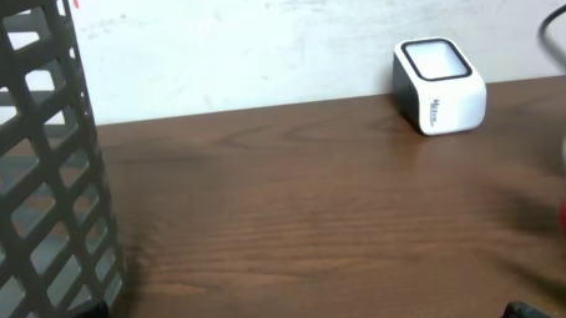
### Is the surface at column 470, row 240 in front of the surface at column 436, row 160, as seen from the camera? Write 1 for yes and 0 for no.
1

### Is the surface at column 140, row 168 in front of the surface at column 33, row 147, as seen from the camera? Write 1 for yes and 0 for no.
0

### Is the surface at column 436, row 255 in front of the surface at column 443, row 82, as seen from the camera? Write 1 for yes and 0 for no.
1

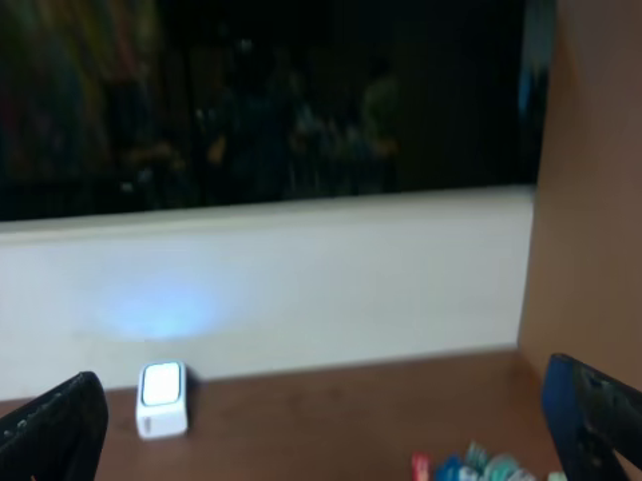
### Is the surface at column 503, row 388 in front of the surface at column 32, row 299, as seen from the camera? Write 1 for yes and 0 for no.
0

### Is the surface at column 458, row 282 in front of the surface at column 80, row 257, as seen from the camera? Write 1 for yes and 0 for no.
0

